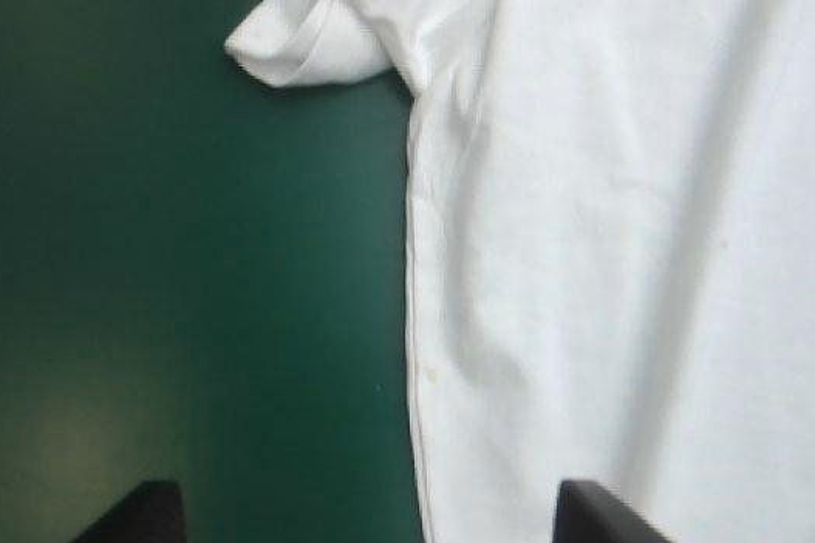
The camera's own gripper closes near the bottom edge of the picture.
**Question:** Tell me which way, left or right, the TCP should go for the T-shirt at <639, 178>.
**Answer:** Confirmed: right.

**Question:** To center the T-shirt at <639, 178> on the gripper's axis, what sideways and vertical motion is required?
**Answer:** The gripper should go 10.2 cm right and 2.4 cm up.

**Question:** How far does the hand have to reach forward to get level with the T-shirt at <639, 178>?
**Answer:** Estimated 18.7 cm.

